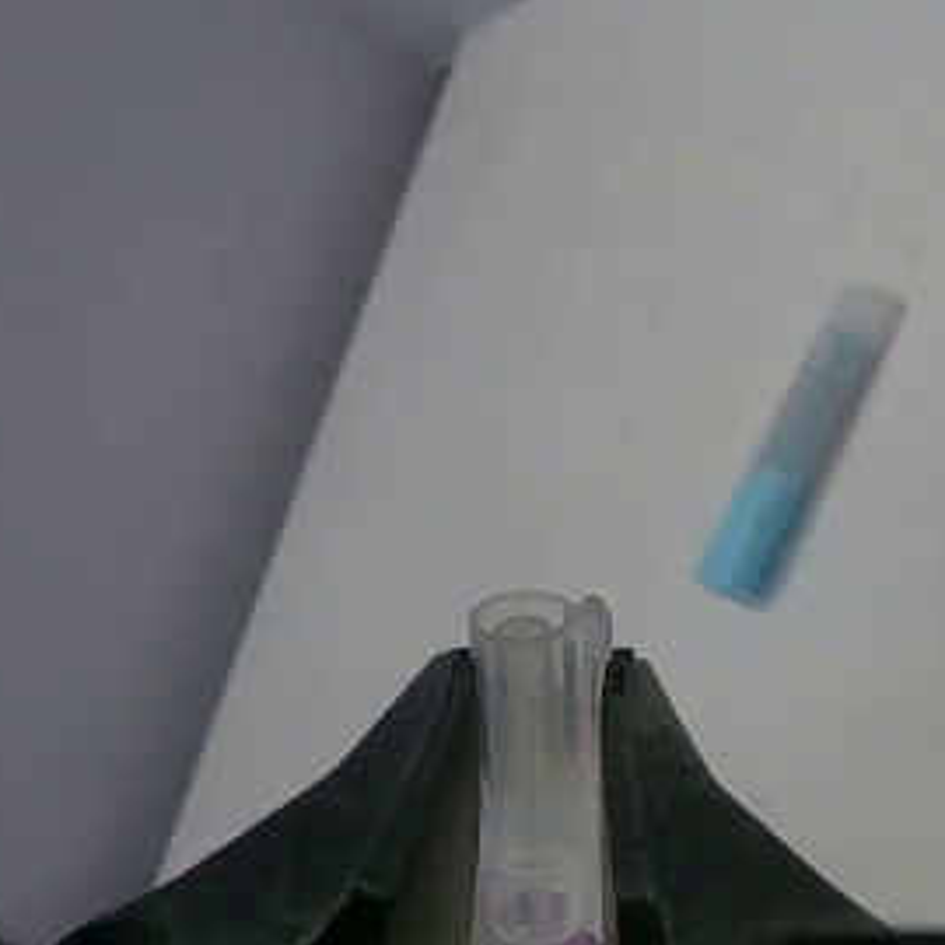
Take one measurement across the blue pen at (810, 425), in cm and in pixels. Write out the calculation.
Physical size: about 11.9 cm
Endpoints: (725, 596), (877, 292)
Apparent size = sqrt((877 - 725)^2 + (596 - 292)^2) = 340 px
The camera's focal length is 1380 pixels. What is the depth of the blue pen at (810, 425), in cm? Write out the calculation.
Distance from the camera = focal length * physical size / apparent size = 1380 * 11.9 / 340 = 48.3 cm
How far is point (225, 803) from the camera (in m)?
0.715
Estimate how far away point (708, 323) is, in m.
0.555
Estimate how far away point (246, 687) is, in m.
0.751
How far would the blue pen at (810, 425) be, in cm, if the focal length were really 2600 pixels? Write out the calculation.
Distance from the camera = focal length * physical size / apparent size = 2600 * 11.9 / 340 = 91.0 cm
